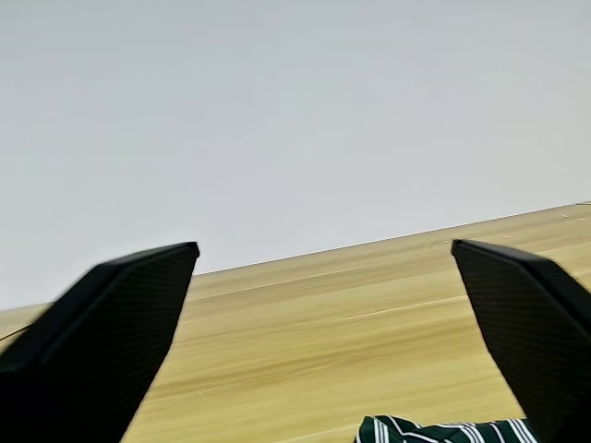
Tell which is farther away: the spot at pixel x=38, y=147 or the spot at pixel x=91, y=281. Use a full sentence.
As for the spot at pixel x=38, y=147 and the spot at pixel x=91, y=281, the farther away is the spot at pixel x=38, y=147.
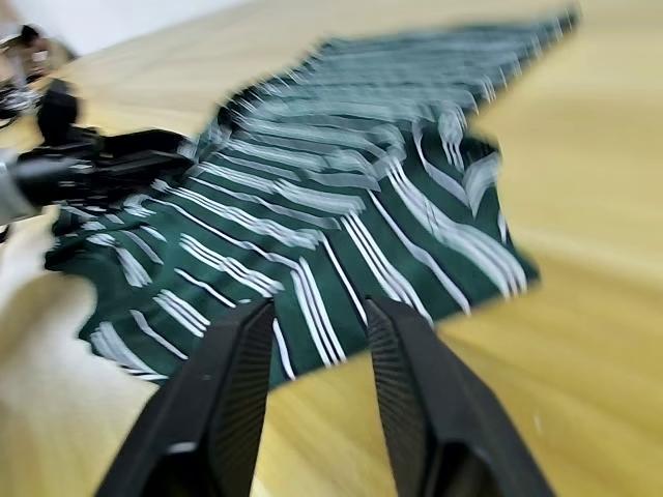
Tell which is farther away: the spot at pixel x=41, y=419 or the spot at pixel x=557, y=388. Use a full sentence.
As for the spot at pixel x=41, y=419 and the spot at pixel x=557, y=388, the farther away is the spot at pixel x=41, y=419.
